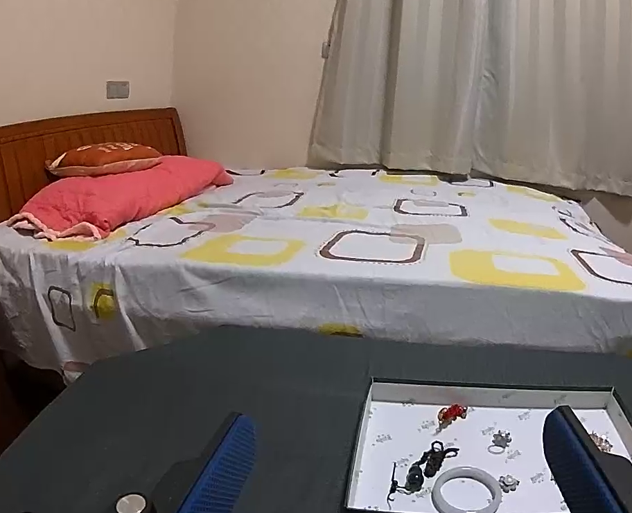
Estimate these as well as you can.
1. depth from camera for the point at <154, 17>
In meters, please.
~1.98 m.
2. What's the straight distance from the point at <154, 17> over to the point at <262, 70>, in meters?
~0.73 m.
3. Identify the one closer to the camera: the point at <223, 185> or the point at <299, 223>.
The point at <299, 223>.
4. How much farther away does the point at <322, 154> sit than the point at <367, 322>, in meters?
~1.38 m.
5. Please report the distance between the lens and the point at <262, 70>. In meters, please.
~2.14 m.
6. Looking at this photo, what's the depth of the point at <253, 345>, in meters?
~0.70 m.
